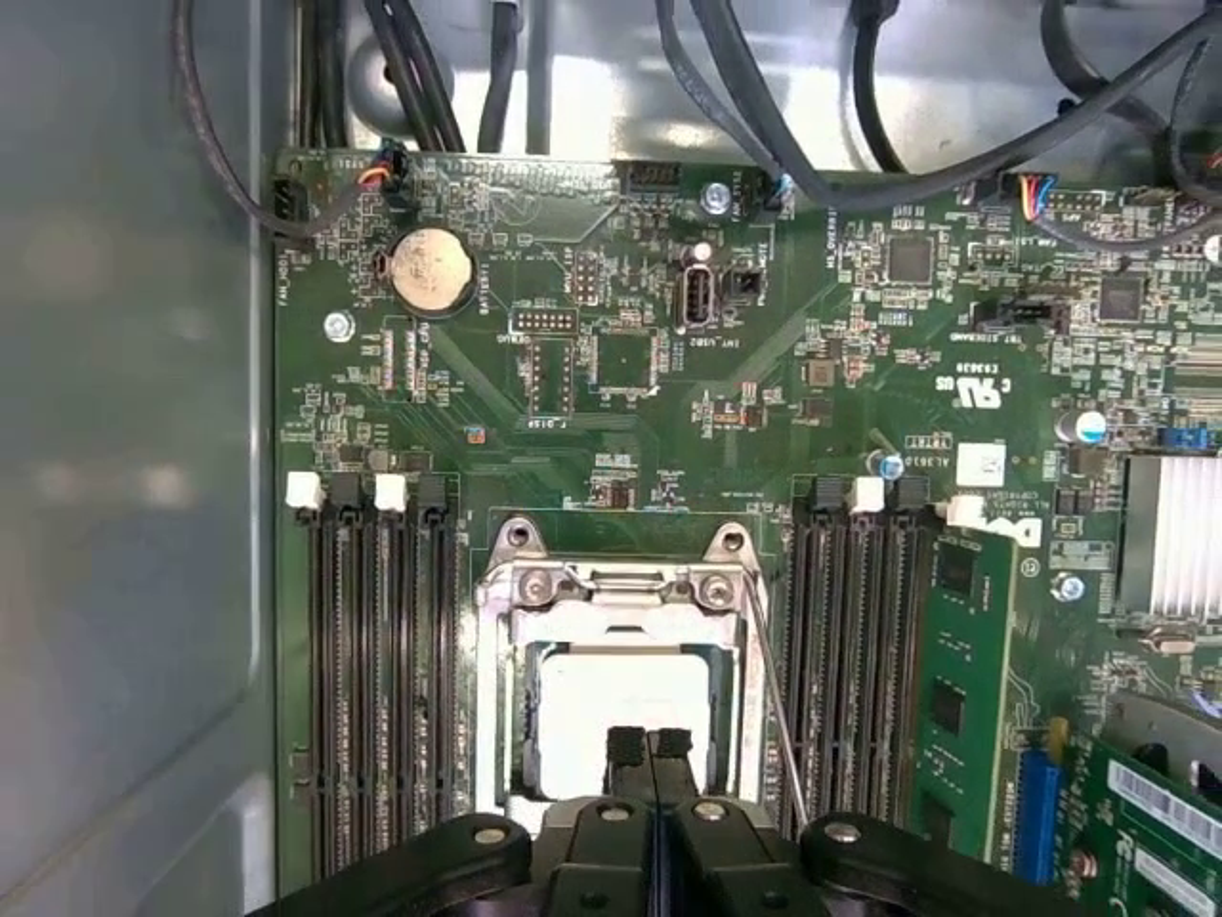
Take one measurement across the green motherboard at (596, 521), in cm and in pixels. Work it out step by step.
True size ≈ 22.7 cm
Opposite edges: (280, 523), (1154, 518)
Apparent size = √((1154 − 280)² + (523 − 518)²) = 874 px
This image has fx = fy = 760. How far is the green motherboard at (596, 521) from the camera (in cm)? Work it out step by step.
Distance from the camera = focal length × true size ÷ apparent size = 760 × 22.7 ÷ 874 = 19.7 cm
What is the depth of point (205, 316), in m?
0.161
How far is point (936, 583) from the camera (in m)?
0.191
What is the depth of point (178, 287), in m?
0.149
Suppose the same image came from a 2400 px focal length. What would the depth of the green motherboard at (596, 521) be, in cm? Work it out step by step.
Distance from the camera = focal length × true size ÷ apparent size = 2400 × 22.7 ÷ 874 = 62.3 cm
